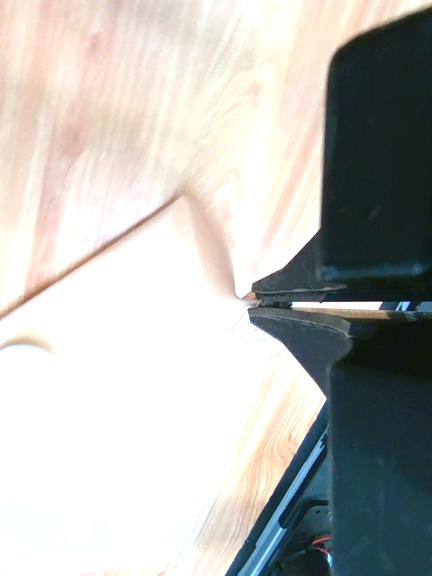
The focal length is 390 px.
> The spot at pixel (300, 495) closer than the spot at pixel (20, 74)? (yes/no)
No
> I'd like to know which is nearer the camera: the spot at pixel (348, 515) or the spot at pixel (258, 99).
The spot at pixel (348, 515)
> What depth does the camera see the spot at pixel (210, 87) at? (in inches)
8.8 in
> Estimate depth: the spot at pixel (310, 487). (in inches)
16.5 in
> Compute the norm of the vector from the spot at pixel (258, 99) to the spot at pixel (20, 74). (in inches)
5.1 in
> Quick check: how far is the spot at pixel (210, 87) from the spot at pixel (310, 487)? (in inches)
15.9 in
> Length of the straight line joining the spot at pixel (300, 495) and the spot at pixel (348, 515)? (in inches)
17.9 in
